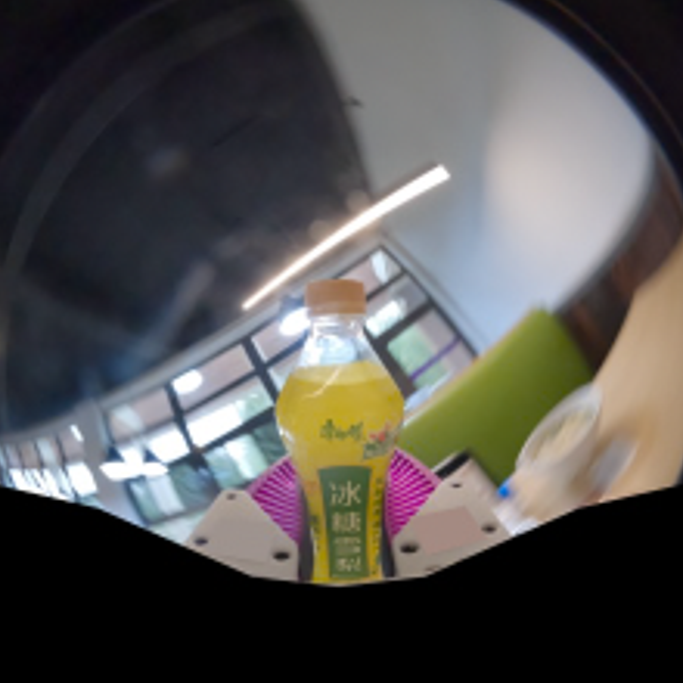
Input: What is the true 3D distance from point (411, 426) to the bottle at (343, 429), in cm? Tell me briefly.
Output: The distance from point (411, 426) to the bottle at (343, 429) is 121.5 centimetres.
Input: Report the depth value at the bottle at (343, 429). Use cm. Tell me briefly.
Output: The bottle at (343, 429) appears at a camera distance of 9.2 centimetres.
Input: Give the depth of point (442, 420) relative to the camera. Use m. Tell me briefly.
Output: From where the picture was taken, point (442, 420) is about 1.172 metres away.
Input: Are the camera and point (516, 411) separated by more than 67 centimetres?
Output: yes
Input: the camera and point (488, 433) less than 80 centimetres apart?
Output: no
